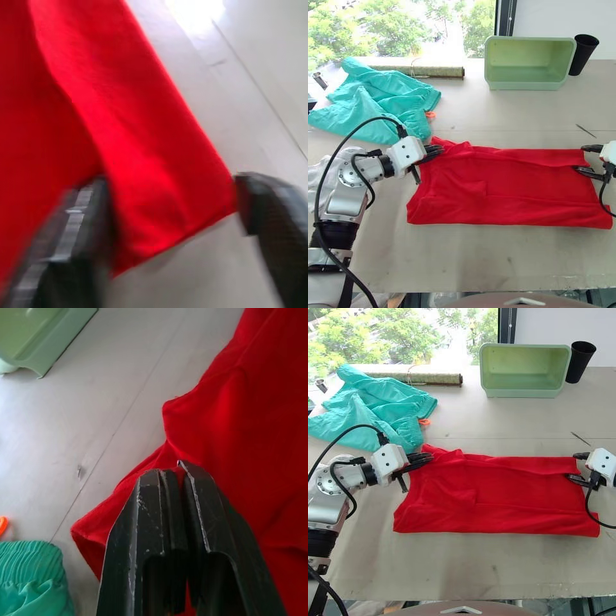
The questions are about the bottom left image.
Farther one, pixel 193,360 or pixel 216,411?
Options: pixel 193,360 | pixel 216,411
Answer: pixel 193,360
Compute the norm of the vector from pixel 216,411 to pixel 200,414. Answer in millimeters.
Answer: 10 mm.
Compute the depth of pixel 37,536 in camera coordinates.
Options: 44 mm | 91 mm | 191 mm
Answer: 191 mm
